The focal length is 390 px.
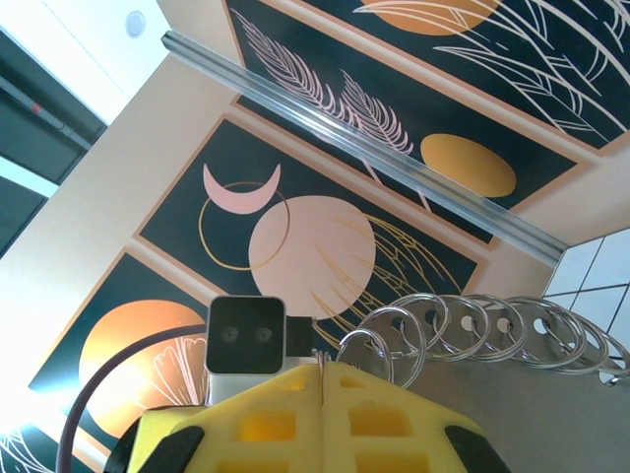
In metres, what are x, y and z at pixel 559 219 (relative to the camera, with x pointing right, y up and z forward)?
(0.423, 0.037, 0.667)

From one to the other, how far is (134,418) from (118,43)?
6.603 ft

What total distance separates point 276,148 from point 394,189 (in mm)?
263

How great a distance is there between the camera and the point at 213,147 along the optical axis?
32.71 inches

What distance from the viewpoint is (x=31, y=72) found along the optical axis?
2.346 meters

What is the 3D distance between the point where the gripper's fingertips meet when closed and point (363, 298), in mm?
669

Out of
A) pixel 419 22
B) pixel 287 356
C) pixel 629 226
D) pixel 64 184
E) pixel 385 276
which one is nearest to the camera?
pixel 287 356

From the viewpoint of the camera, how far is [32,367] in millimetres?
736

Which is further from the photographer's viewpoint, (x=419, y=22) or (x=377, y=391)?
(x=419, y=22)

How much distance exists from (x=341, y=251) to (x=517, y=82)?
1.378 feet

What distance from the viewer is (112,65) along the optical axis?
2111 mm

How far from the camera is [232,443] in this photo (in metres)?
0.060

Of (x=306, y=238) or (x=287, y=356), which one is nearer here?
(x=287, y=356)

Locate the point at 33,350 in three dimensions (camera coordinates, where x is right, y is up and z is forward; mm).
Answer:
(-542, -212, 743)

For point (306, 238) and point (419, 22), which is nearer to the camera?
point (419, 22)

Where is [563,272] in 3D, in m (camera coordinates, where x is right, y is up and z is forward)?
(0.420, -0.054, 0.651)

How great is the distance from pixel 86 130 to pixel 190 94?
2535mm

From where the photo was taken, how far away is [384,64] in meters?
0.576

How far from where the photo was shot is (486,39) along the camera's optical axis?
44.2 centimetres

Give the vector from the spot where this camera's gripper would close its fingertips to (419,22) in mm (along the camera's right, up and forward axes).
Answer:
(127, 302, 380)

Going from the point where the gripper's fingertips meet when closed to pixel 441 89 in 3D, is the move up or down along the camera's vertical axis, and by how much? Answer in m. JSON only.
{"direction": "up", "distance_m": 0.251}

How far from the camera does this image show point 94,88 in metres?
2.170

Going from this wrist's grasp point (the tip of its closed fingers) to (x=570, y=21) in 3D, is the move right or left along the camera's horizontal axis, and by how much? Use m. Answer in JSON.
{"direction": "right", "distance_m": 0.245}

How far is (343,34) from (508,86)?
0.804ft

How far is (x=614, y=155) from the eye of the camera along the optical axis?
0.481m

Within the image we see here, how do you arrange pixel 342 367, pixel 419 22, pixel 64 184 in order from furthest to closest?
pixel 64 184 > pixel 419 22 > pixel 342 367

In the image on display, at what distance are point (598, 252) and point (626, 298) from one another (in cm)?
13.7
